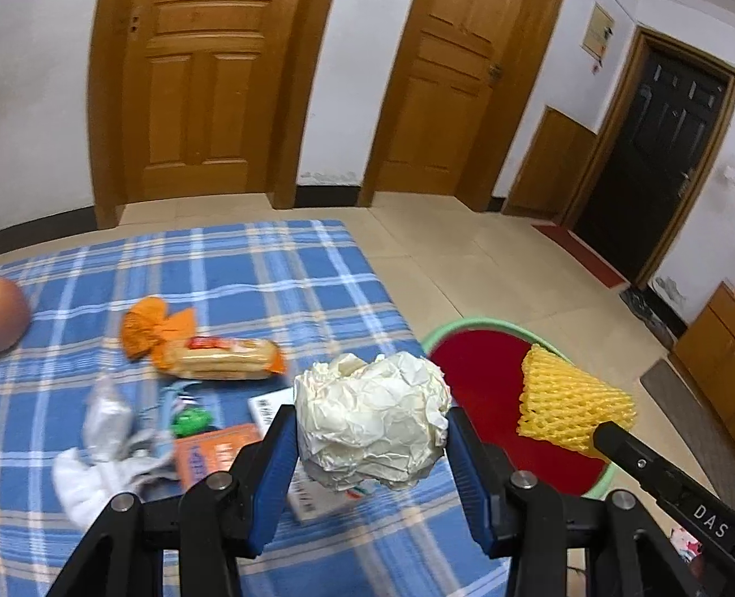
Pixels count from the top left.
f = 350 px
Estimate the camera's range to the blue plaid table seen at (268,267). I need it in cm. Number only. 34.8
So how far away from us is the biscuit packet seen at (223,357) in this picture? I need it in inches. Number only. 8.5
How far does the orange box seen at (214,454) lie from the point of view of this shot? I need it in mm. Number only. 153
